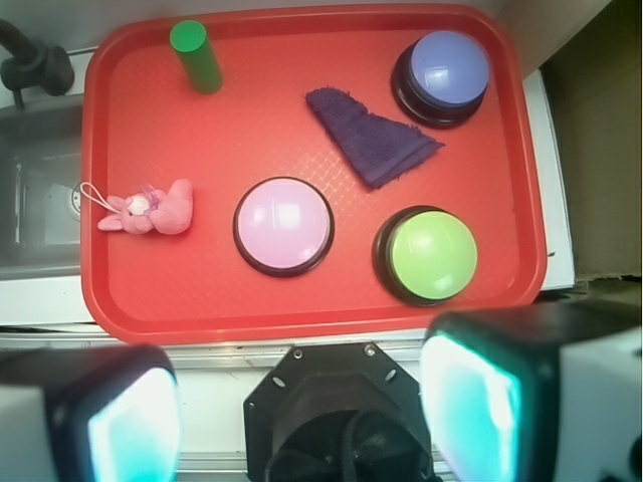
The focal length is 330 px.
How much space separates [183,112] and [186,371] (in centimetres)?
23.1

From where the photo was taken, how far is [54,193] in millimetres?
312

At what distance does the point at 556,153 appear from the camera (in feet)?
1.01

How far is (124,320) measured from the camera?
0.28 m

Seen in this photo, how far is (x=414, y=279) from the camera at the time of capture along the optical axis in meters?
0.26

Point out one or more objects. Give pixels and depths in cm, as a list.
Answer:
- pink button (283, 224): 26.1 cm
- red tray (302, 302): 28.3 cm

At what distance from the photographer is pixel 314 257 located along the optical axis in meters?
0.26

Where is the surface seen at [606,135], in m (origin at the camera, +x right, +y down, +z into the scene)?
(0.260, -0.096, 0.259)

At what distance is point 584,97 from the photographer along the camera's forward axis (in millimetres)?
274

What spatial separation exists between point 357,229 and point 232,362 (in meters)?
0.16

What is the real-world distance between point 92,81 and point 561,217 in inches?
17.93

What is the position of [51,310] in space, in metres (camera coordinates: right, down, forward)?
(-0.234, 0.060, 0.290)

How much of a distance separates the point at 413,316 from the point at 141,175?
0.27 meters

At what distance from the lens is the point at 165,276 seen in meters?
0.29

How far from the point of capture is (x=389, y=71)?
297mm
